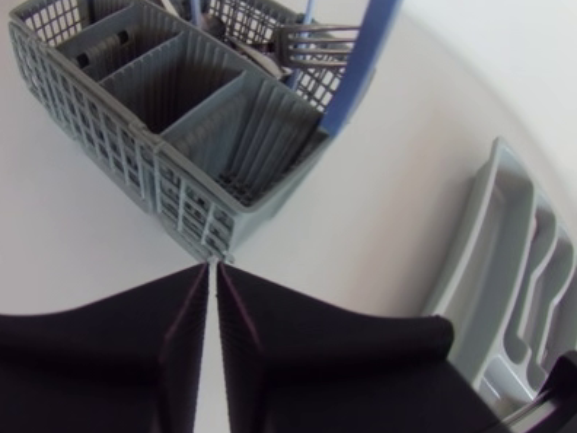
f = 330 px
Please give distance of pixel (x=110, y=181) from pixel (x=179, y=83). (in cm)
About 9.9 cm
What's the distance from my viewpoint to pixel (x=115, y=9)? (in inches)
About 7.3 in
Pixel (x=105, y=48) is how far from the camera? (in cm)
About 17.9 cm
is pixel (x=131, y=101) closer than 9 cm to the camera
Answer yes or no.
No
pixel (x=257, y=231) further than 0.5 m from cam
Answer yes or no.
No
